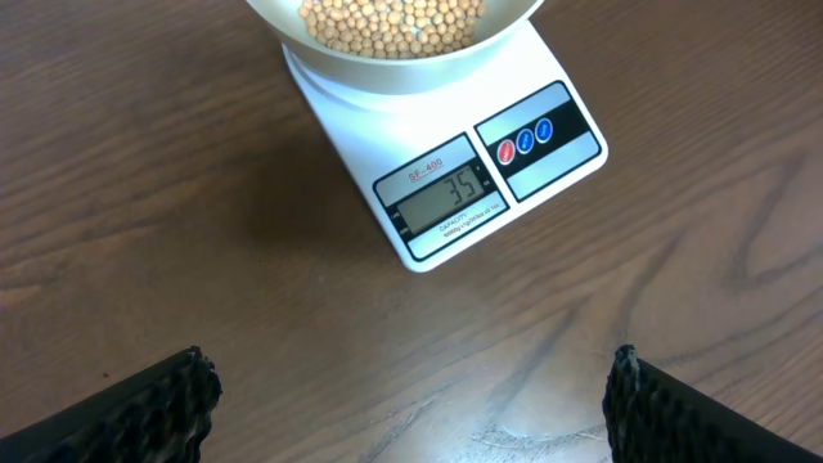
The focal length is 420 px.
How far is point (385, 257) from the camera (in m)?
0.262
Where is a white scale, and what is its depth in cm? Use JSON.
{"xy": [461, 152], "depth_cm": 25.6}
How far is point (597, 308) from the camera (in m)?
0.261
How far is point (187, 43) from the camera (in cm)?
28.3
